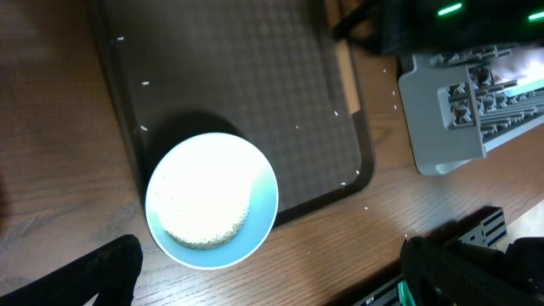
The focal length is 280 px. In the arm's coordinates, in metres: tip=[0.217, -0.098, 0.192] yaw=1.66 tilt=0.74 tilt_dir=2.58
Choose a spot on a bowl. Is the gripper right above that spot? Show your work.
Bowl: at (214, 155)
Going straight down, the gripper lands at: (174, 207)
Error right in the image ≈ 0.034 m
Error up in the image ≈ 0.049 m
Image right, in the arm's axes = (cos(yaw), sin(yaw)) = (cos(1.66), sin(1.66)) = (-0.089, 0.996)
Image up, in the arm's axes = (-sin(yaw), cos(yaw)) = (-0.996, -0.089)
Move = error right × image right + error up × image up = 0.034 × (-0.089, 0.996) + 0.049 × (-0.996, -0.089) = (-0.052, 0.030) m
Target = tip + move = (0.217, -0.098) + (-0.052, 0.030) = (0.165, -0.068) m
Length of the move = √((-0.052)² + 0.030²) = 0.060 m
Lined up (within 0.02 m)? 0.060 ≥ 0.02, so no
